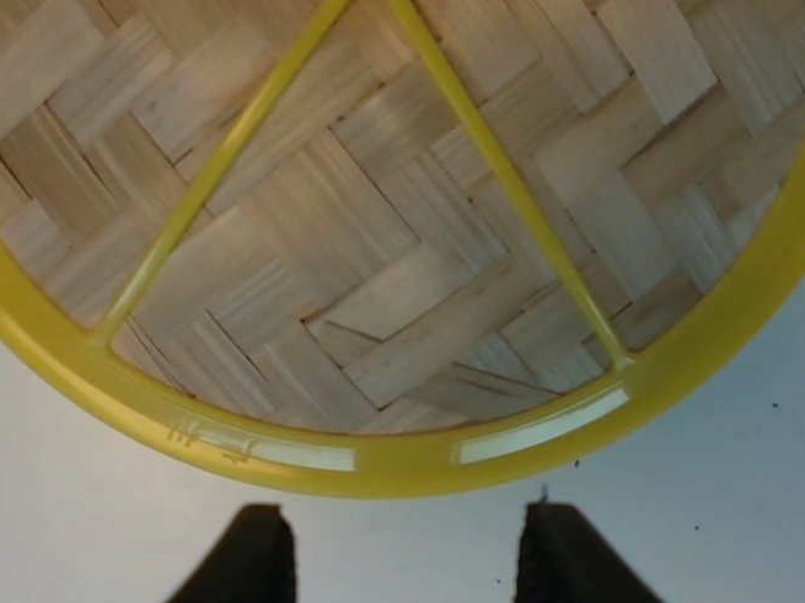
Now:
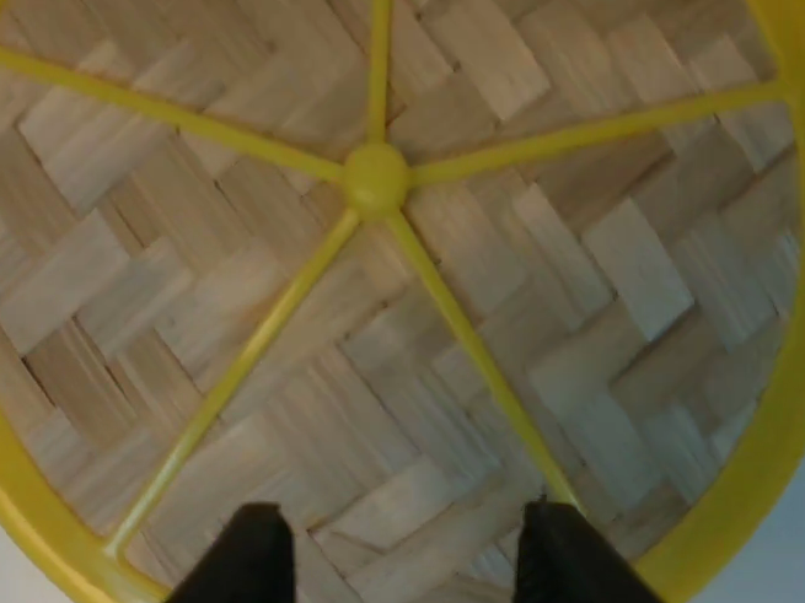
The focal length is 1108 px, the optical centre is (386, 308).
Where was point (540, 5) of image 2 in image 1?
out of view
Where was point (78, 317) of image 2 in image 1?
[50, 103]
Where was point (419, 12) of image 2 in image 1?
out of view
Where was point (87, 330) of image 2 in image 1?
[61, 117]
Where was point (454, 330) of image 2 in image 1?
[456, 112]
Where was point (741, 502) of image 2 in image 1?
[756, 295]
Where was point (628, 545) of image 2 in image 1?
[633, 338]
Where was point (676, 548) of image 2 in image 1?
[685, 337]
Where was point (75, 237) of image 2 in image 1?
[45, 15]
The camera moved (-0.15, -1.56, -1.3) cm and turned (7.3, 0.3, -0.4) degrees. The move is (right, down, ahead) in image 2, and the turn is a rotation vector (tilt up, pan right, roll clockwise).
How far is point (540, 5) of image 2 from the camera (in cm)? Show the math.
Same point in image 1: out of view, so can't triangulate
Estimated depth ≈ 25.3 cm
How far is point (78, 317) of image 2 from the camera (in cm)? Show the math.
Same point in image 1: (50, 103)
Lens distortion: small
Corrected for the turn = (50, 103) rotated by (-7.3, -0.3, 0.4) degrees = (50, 244)
Shift in y = 244 - 317 = -73 px
Pixels from centre = 244 - 308 = -64 px
Depth = (focal length · move down - pixels from centre · move ahead) / shift = (1108 · (-1.56) - (-64) · (-1.3)) / (-73) = (-1728.48 - 83.2) / (-73) = -1811.68 / (-73) = 24.8 cm
